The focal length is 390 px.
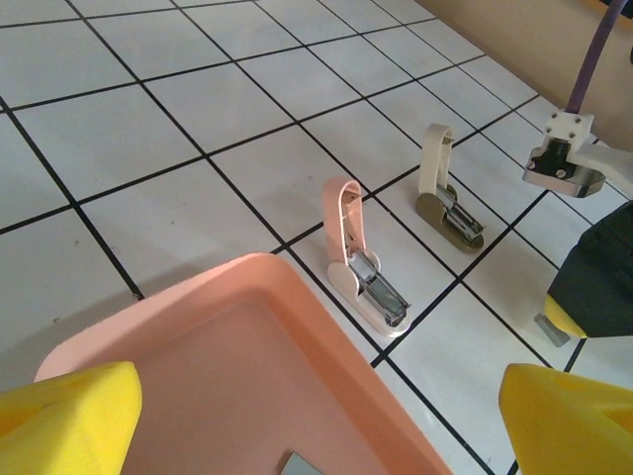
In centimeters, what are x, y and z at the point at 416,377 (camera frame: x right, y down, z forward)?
(6.6, 8.9, 25.2)

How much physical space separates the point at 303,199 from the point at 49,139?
188 mm

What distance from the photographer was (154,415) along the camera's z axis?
7.76 inches

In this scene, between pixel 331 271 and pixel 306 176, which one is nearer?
pixel 331 271

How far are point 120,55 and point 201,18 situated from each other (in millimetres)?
117

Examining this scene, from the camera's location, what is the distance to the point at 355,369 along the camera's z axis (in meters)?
0.21

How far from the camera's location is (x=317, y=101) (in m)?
0.39

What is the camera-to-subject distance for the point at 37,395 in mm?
73

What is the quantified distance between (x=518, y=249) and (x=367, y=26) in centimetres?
36.4

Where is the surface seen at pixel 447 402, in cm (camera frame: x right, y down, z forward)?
(8.5, 10.4, 24.8)

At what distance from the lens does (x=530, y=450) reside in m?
0.08

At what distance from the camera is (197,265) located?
253mm

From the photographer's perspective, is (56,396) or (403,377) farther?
(403,377)

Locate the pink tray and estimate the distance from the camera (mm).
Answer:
(247, 346), 231 mm

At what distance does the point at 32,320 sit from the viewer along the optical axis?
20.8 centimetres

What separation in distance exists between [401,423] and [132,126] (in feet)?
0.93

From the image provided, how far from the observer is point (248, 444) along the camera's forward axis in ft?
0.66

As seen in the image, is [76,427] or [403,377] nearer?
[76,427]
